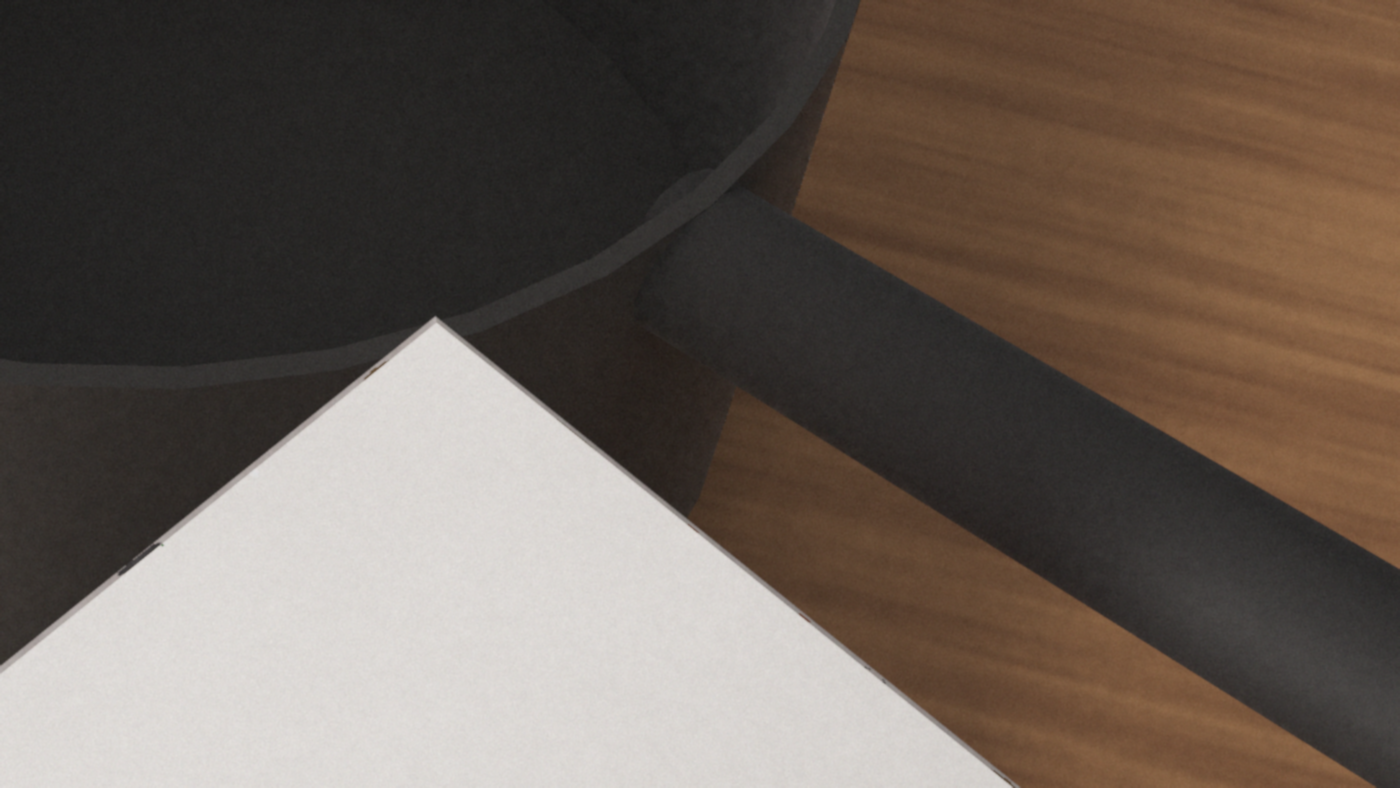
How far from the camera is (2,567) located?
0.999 feet

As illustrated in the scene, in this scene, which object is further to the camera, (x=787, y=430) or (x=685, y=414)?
(x=787, y=430)

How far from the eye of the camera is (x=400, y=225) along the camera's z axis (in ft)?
1.41

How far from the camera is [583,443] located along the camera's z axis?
0.540ft

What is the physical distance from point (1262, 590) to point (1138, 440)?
2.3 centimetres

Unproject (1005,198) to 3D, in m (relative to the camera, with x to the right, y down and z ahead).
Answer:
(0.058, -0.037, 0.458)

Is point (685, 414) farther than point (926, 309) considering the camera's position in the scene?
Yes

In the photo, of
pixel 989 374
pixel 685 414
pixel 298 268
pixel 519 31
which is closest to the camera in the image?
pixel 989 374

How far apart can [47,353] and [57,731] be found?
0.874 ft

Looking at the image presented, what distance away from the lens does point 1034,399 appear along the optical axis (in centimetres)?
27.7

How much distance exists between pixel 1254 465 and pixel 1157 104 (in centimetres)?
8.4

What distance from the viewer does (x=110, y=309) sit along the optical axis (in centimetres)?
41.0

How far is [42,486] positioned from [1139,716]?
0.19 meters

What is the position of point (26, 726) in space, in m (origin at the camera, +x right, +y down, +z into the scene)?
(-0.041, 0.020, 0.147)

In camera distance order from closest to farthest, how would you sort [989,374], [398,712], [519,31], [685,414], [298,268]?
[398,712] < [989,374] < [685,414] < [298,268] < [519,31]

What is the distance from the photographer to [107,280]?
1.356 feet

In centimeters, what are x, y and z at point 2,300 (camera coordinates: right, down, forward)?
(-11.7, -1.6, 40.8)

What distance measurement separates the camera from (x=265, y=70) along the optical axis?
0.45 m

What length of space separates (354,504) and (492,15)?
1.022 feet

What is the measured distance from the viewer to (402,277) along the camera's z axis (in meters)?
0.42

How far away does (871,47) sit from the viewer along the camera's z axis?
47.5cm

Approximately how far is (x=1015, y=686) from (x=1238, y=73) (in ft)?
0.50

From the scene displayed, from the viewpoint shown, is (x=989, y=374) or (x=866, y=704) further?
(x=989, y=374)
